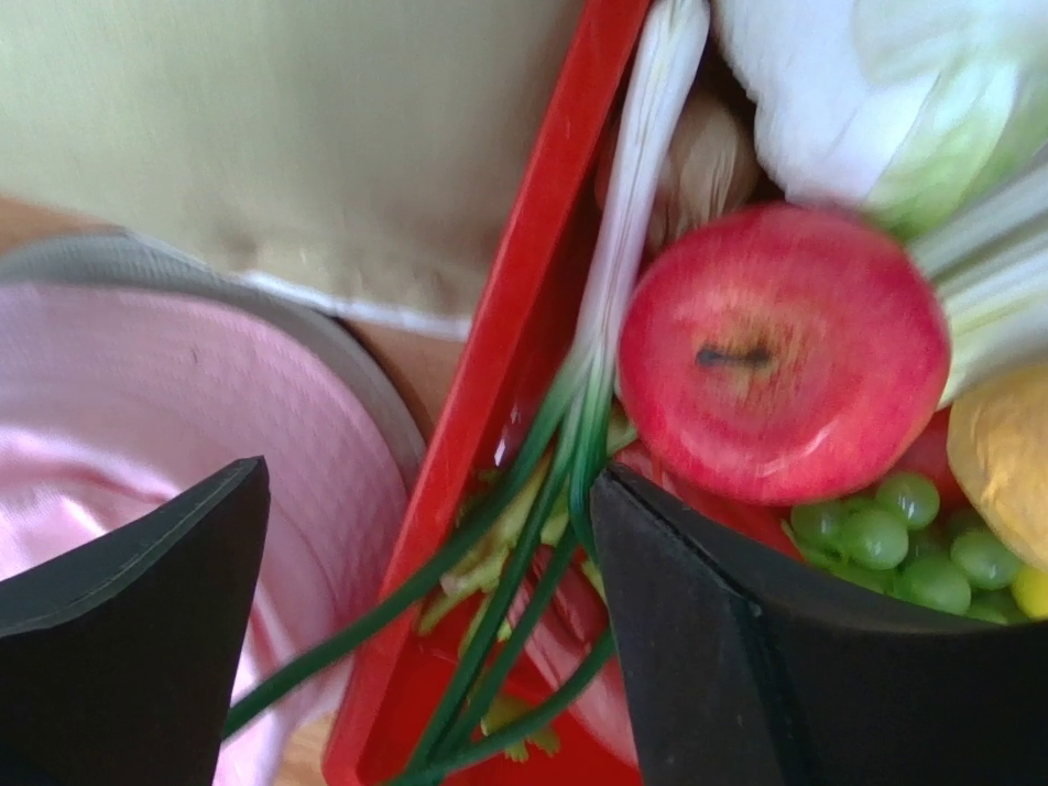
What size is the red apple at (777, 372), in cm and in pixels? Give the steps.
True span ≈ 7.4 cm
Endpoints: (735, 499), (831, 211)
Apparent span = √((831 - 735)² + (499 - 211)²) = 304 px
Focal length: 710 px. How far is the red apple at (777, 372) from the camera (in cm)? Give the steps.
Distance = focal length × true span / apparent span = 710 × 7.4 / 304 = 17.3 cm
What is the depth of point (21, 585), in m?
0.08
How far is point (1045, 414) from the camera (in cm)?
18.1
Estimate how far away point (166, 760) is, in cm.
9.7
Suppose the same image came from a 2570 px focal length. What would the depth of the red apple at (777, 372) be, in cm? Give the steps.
Distance = focal length × true span / apparent span = 2570 × 7.4 / 304 = 62.6 cm
